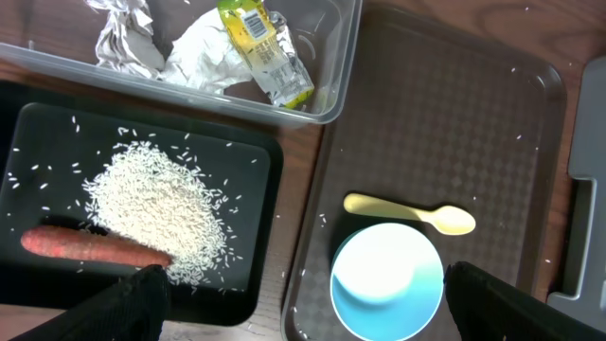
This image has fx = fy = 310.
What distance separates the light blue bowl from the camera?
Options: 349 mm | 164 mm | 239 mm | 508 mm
349 mm
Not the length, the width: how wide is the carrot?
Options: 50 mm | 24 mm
24 mm
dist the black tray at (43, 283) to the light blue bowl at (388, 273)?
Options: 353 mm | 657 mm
353 mm
